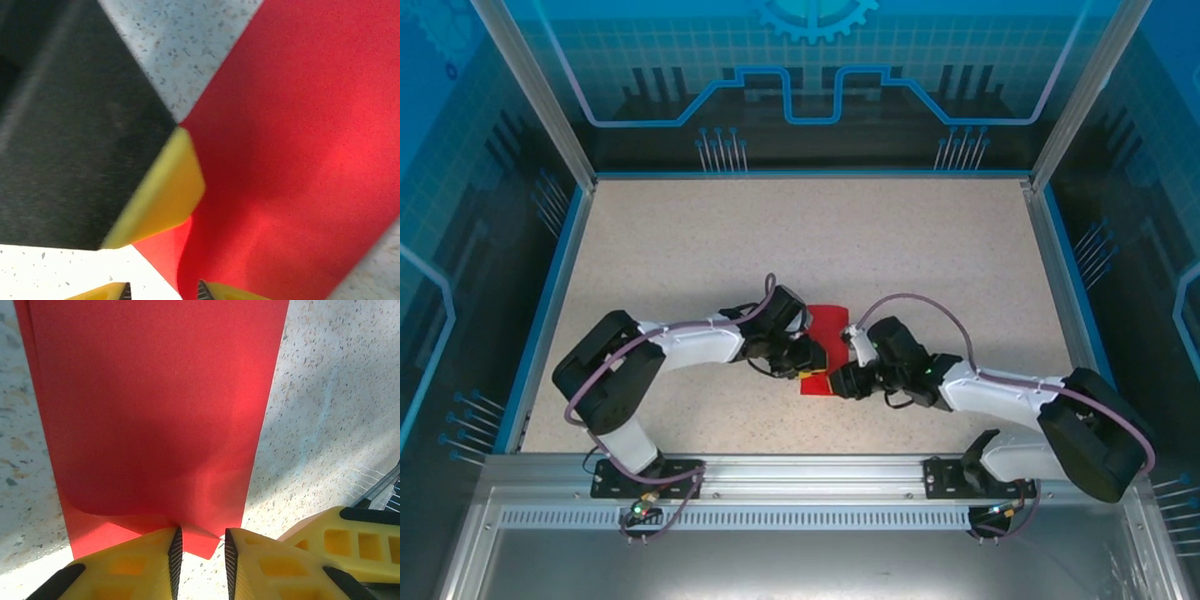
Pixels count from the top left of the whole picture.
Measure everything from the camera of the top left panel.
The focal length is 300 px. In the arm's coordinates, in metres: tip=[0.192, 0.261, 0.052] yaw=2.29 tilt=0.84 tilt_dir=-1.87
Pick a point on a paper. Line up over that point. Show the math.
Paper: pixel (297, 153)
Where the gripper would land: (217, 284)
Error right in the image ≈ 0.038 m
Error up in the image ≈ 0.053 m
Image right, in the arm's axes = (cos(yaw), sin(yaw)) = (cos(2.29), sin(2.29)) = (-0.659, 0.752)
Image up, in the arm's axes = (-sin(yaw), cos(yaw)) = (-0.752, -0.659)
Move = error right × image right + error up × image up = 0.038 × (-0.659, 0.752) + 0.053 × (-0.752, -0.659) = (-0.065, -0.006) m
New position = tip + move = (0.192, 0.261) + (-0.065, -0.006) = (0.127, 0.255) m
Length of the move = √((-0.065)² + (-0.006)²) = 0.065 m
Lined up to begin with (within 0.02 m)? 0.065 ≥ 0.02, so no
